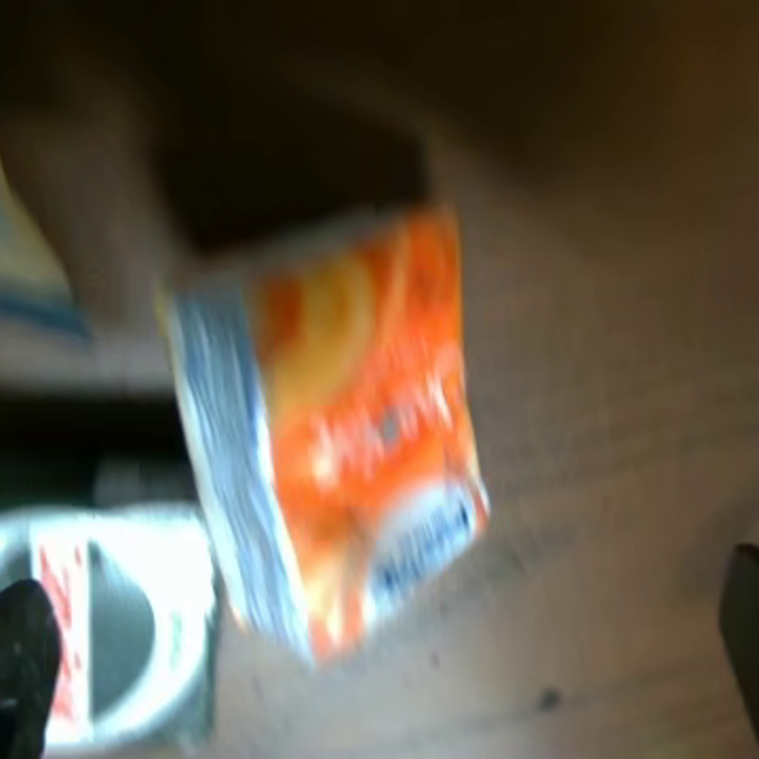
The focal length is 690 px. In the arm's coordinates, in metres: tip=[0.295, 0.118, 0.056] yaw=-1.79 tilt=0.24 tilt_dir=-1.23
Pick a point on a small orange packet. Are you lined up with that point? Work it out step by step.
Small orange packet: at (332, 422)
Going straight down, the gripper lands at: (336, 525)
Offset right in the picture ≈ -0.001 m
Offset up in the picture ≈ 0.019 m
Picture right, in the arm's axes = (cos(yaw), sin(yaw)) = (cos(-1.79), sin(-1.79)) = (-0.217, -0.976)
Picture up, in the arm's axes = (-sin(yaw), cos(yaw)) = (0.976, -0.217)
Move = offset right · picture right + offset up · picture up = -0.001 · (-0.217, -0.976) + 0.019 · (0.976, -0.217) = (0.019, -0.003) m
Target = tip + move = (0.295, 0.118) + (0.019, -0.003) = (0.314, 0.115) m
Length of the move = √(0.019² + (-0.003)²) = 0.019 m
Lined up (within 0.02 m)? 0.019 < 0.02, so yes
